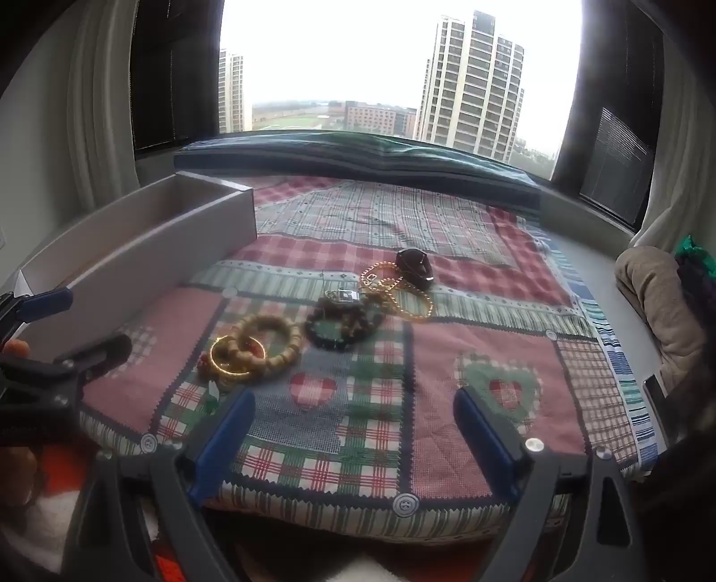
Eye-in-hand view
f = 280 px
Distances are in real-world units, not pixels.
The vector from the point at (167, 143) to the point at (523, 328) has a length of 128.8 cm.
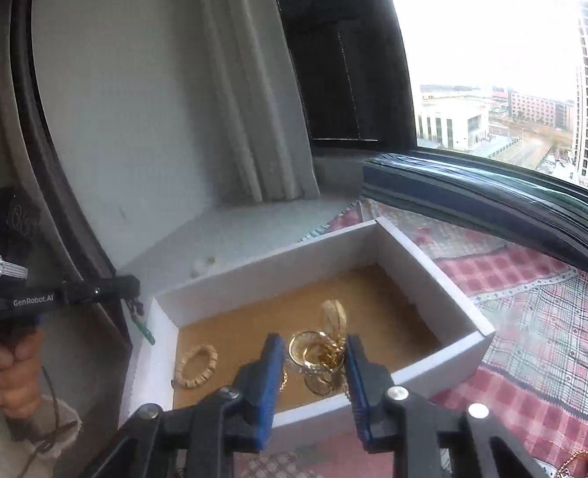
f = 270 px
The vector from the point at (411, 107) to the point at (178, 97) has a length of 81.1 cm.
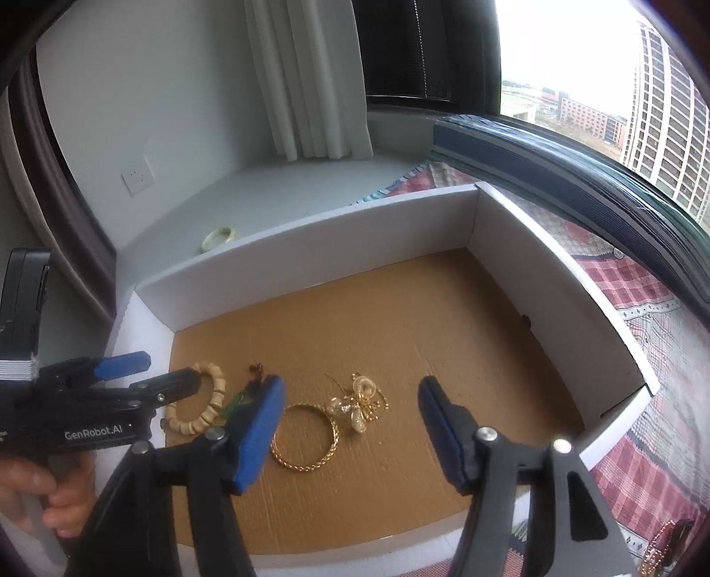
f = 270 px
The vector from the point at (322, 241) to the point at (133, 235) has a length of 74.7 cm.
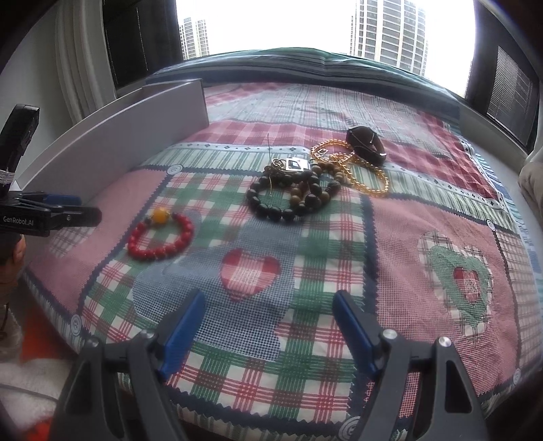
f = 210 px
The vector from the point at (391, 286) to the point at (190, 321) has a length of 14.8 cm.
